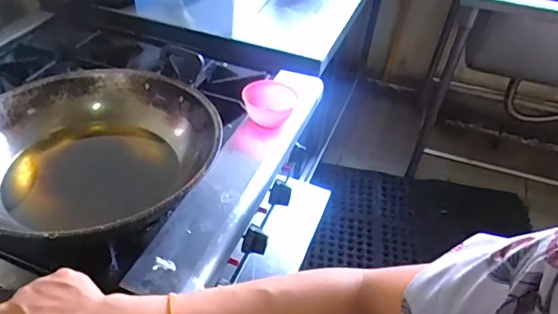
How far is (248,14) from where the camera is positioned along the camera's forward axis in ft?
5.143

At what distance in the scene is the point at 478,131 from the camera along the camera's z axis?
7.111 ft

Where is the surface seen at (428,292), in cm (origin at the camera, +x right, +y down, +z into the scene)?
(9.1, 8.3, 28.6)

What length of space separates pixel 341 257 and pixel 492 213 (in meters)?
0.698

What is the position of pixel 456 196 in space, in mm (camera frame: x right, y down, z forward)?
(719, 162, 1924)

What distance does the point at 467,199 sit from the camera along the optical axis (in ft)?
6.193

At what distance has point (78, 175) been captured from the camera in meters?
0.684

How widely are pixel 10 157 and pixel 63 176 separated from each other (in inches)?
3.11

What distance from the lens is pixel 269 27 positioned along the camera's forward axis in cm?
159.7

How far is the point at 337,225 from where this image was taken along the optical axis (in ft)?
5.805

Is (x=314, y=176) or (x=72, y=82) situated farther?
(x=314, y=176)

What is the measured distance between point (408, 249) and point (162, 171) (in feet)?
4.153

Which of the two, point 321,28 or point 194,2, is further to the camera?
point 321,28

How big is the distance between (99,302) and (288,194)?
2.069 feet

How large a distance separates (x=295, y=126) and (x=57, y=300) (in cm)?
77.2

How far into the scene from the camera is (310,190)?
4.051 ft

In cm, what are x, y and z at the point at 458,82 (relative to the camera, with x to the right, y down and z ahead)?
(77.2, -31.8, 205.5)

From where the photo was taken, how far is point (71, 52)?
44.57 inches

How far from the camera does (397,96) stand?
2390mm

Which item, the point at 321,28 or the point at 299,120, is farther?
the point at 321,28

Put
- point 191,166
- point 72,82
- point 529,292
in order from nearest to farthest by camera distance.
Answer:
point 529,292, point 191,166, point 72,82

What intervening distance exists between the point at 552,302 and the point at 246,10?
1.474 meters

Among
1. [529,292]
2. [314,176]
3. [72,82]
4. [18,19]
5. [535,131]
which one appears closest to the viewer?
[529,292]
